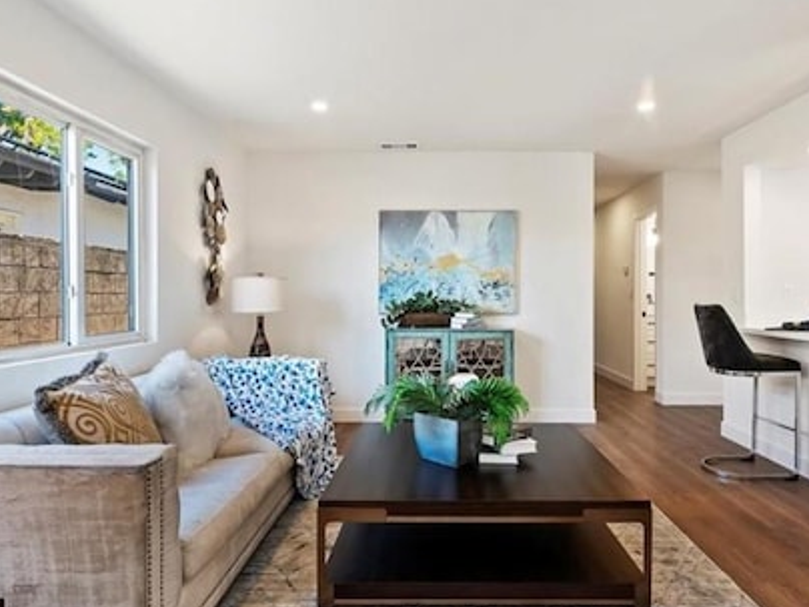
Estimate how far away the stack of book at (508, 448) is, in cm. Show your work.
Edges: (478, 454), (537, 447)
Physical span ≈ 25.2 cm
Span in the image = √((537 − 478)² + (454 − 447)²) = 59 px
Focal length ≈ 600 px
Depth = focal length × physical span / span in the image = 600 × 25.2 / 59 = 256.3 cm
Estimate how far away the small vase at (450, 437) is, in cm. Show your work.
Edges: (413, 439), (480, 439)
Physical span ≈ 27.8 cm
Span in the image = 480 − 413 = 67 px
Depth = focal length × physical span / span in the image = 600 × 27.8 / 67 = 249.0 cm
